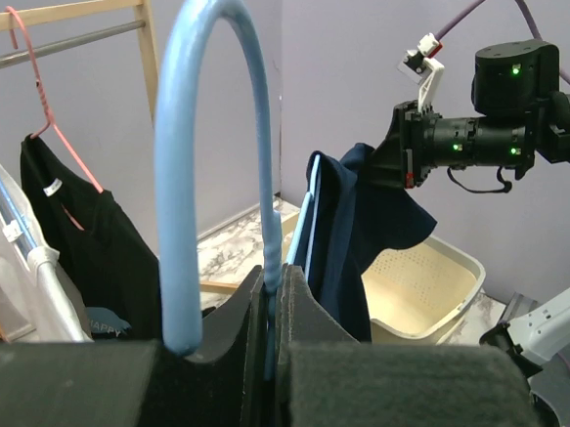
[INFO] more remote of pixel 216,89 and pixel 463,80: pixel 216,89
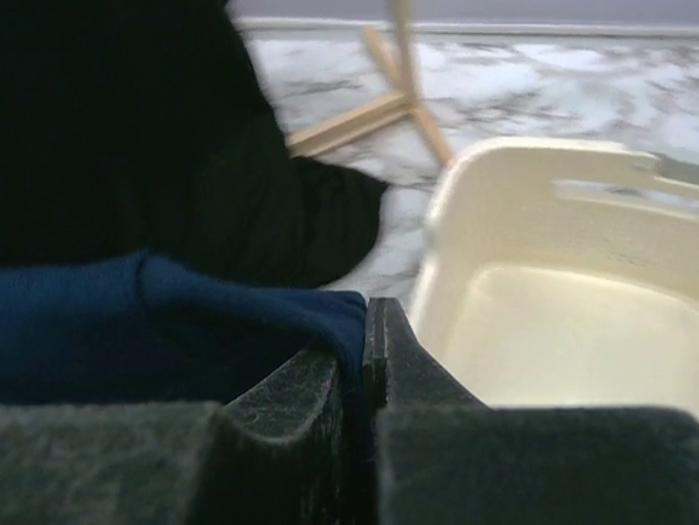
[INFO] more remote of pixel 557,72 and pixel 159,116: pixel 557,72
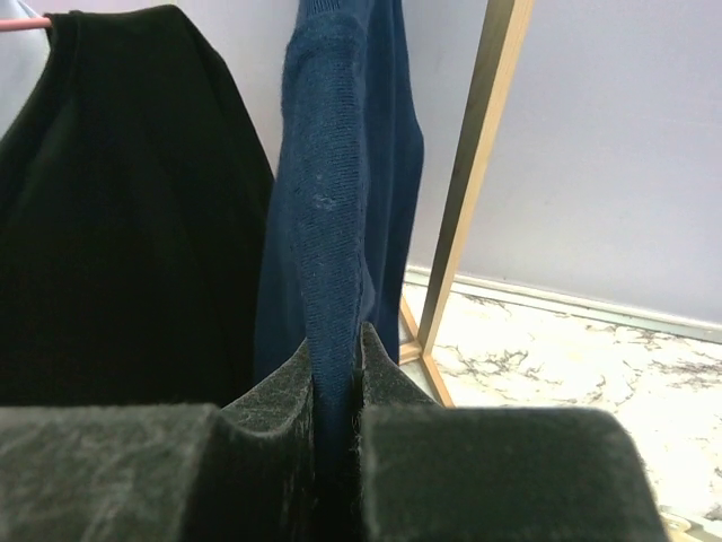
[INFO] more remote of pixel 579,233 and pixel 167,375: pixel 579,233
